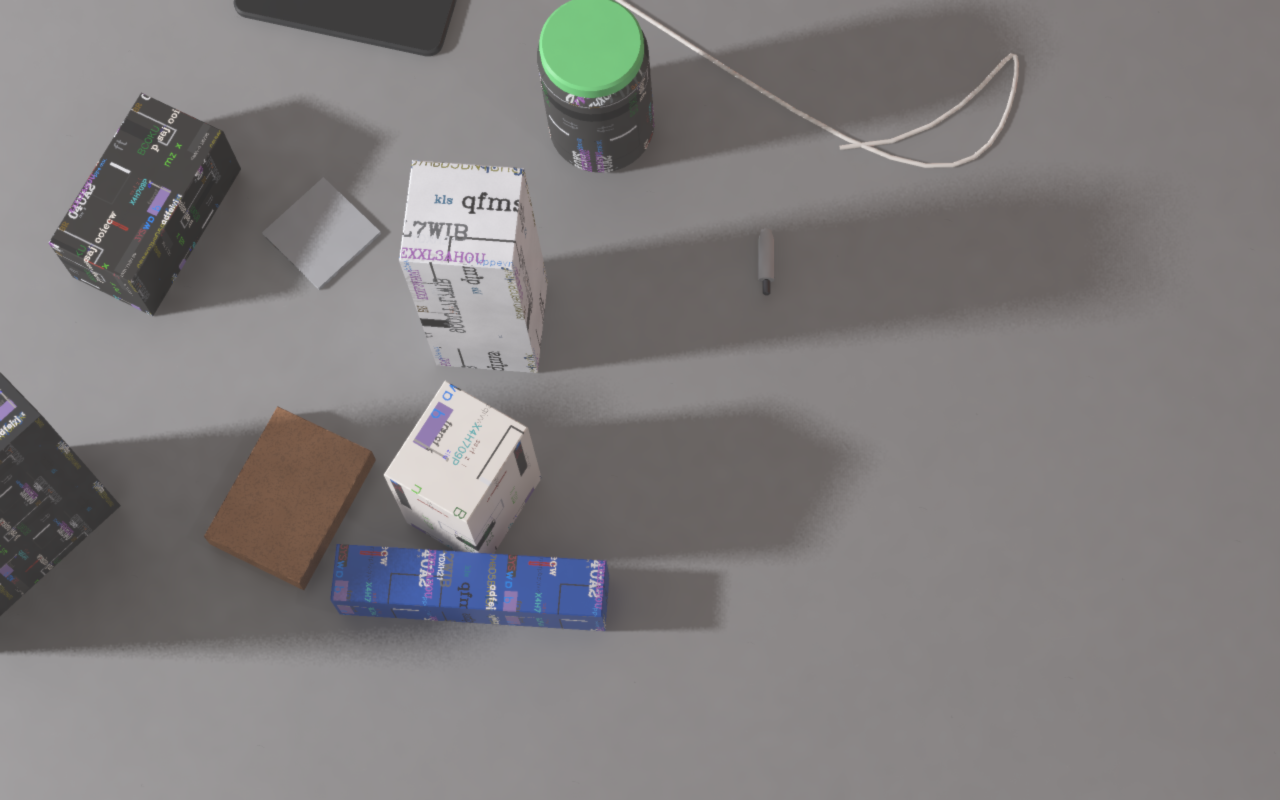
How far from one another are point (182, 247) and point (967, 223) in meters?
0.562

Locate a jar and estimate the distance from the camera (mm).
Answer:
[596, 84], 1703 mm

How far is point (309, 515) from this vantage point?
1.740 m

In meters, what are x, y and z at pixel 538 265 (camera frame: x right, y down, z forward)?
(-0.070, -0.093, 1.742)

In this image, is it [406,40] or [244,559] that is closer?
[244,559]

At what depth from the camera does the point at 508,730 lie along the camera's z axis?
1.712 meters

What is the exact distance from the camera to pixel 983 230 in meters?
1.811

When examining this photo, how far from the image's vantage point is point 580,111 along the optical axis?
173.0cm

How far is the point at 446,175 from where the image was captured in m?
1.614

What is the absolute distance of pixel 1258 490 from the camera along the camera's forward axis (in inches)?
68.66

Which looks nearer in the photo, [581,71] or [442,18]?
[581,71]

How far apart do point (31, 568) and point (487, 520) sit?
12.63 inches

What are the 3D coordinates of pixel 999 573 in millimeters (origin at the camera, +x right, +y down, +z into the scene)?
(246, 119, 1733)

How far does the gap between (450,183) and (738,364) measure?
0.282m

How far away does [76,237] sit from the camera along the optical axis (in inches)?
69.31

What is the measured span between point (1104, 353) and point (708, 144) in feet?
1.057

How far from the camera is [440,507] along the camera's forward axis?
64.46 inches

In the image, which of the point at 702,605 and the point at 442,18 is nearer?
the point at 702,605
